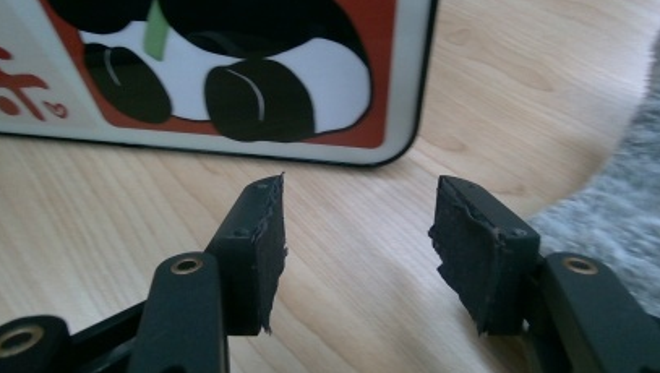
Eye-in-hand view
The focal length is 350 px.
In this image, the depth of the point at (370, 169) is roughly 177 mm.
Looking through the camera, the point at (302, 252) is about 165 mm away.
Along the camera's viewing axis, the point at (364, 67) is 132 mm out.
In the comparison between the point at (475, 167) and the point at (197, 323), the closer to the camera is the point at (197, 323).
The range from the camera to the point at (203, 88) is 154 mm.
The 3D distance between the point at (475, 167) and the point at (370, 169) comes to 51 mm.
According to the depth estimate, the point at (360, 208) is 169 mm from the camera.
